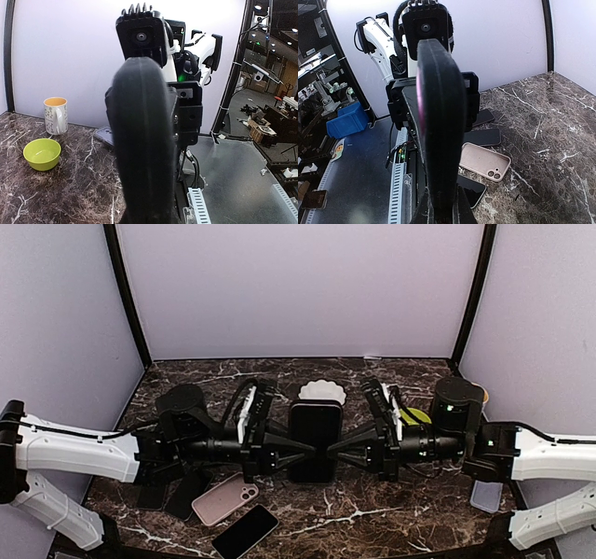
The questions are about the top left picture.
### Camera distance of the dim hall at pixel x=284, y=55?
Relative to the camera, the dim hall at pixel x=284, y=55 sits at a depth of 391.8 cm.

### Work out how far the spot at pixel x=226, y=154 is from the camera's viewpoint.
From the viewpoint of this photo, the spot at pixel x=226, y=154 is 64.3 cm away.

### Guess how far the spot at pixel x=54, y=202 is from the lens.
In this image, the depth of the spot at pixel x=54, y=202 is roughly 31.8 cm.

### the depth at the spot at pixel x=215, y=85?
Looking through the camera, the spot at pixel x=215, y=85 is about 67.3 cm away.

